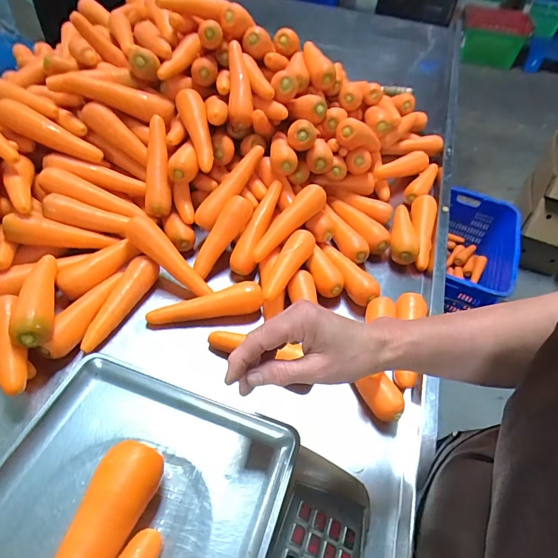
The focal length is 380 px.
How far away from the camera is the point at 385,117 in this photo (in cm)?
90.3

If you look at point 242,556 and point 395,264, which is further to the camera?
point 395,264

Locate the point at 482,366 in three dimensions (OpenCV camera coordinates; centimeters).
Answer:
(18.1, 7.8, 33.7)

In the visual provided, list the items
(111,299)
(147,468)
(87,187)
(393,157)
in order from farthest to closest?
(393,157) > (87,187) > (111,299) > (147,468)

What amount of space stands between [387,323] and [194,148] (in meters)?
0.503

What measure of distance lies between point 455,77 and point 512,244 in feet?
3.715

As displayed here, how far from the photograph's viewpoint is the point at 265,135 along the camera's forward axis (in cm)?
75.9

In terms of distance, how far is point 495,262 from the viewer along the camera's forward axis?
1.935m

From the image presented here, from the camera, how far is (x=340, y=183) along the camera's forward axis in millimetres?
824

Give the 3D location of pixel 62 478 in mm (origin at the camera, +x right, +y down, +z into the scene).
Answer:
(-191, 177, 339)

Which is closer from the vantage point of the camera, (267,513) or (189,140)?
(267,513)

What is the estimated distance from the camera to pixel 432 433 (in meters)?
0.466

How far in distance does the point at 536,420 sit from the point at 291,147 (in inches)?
23.19

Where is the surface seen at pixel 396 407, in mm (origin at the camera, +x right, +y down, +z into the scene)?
(150, 164, 483)

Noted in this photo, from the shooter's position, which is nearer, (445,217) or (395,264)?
(395,264)

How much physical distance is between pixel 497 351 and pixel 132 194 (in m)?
0.631

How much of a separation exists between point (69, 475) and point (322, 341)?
257mm

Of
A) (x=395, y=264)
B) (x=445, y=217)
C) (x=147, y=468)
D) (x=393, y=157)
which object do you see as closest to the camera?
(x=147, y=468)

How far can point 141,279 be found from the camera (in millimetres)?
595

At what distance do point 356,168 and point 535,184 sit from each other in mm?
1702

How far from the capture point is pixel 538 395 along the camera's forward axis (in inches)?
8.88

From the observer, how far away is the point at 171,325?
1.913 feet

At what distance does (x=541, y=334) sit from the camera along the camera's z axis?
32.5 centimetres
